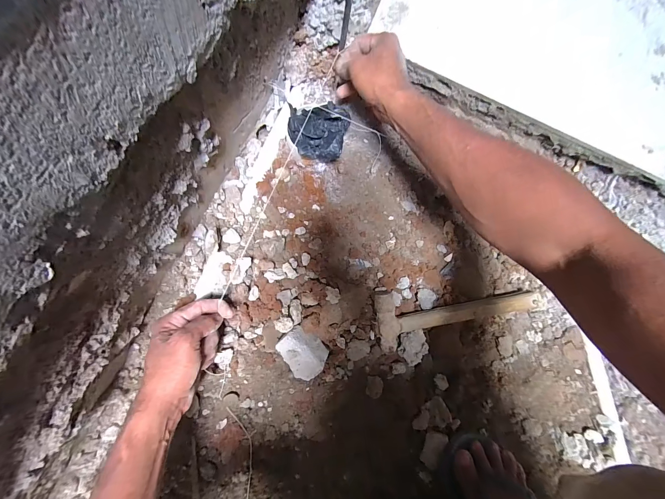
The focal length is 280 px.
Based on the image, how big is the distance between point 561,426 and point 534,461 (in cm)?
7.5

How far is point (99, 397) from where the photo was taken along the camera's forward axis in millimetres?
347

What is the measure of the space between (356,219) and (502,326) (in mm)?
324

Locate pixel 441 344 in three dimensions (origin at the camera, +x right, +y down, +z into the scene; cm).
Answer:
(18.5, 16.1, 47.4)

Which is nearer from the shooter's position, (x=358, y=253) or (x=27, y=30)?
(x=27, y=30)

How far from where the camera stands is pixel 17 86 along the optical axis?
0.405 ft

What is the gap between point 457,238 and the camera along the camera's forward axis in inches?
19.16

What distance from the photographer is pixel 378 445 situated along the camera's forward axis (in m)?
0.448

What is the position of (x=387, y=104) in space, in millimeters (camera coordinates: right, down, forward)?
(69, -179, 346)

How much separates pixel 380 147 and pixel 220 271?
0.337 m

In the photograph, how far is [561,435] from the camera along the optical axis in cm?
47.5

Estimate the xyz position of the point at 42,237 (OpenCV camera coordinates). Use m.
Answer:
(-0.171, -0.007, 0.165)

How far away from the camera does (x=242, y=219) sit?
0.427m

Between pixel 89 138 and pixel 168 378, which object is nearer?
pixel 89 138

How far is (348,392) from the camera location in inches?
17.74

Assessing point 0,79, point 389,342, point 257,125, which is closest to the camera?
point 0,79

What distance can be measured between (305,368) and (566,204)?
357mm

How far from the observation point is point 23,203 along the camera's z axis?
146mm

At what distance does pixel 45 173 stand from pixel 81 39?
7.1cm

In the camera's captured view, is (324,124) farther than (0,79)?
Yes

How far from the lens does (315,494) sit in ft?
1.425

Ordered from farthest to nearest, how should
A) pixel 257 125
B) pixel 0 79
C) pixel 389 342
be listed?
pixel 257 125 → pixel 389 342 → pixel 0 79
